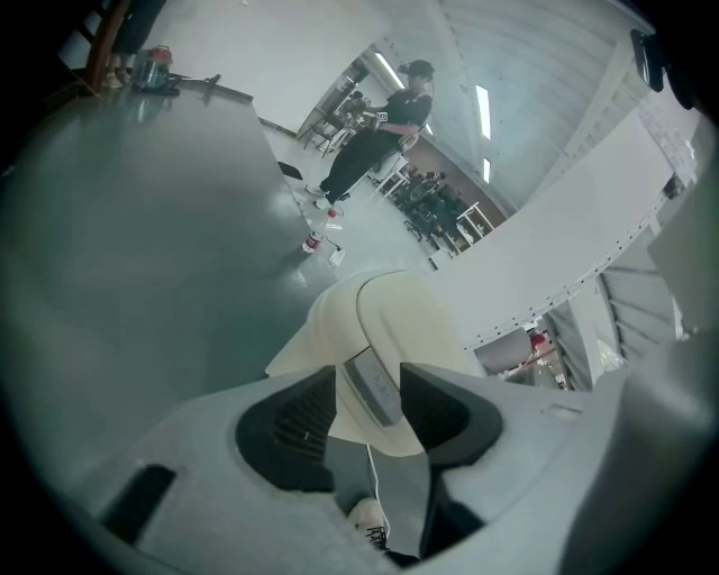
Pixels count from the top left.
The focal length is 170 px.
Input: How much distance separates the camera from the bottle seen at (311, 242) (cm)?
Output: About 69.8 cm
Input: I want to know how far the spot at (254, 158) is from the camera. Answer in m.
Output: About 0.861 m
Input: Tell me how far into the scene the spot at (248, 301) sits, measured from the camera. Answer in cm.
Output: About 45.9 cm
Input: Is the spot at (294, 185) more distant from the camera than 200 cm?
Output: No
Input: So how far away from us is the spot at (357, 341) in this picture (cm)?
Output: About 14.8 cm
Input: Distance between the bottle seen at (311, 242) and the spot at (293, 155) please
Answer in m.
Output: About 2.478 m
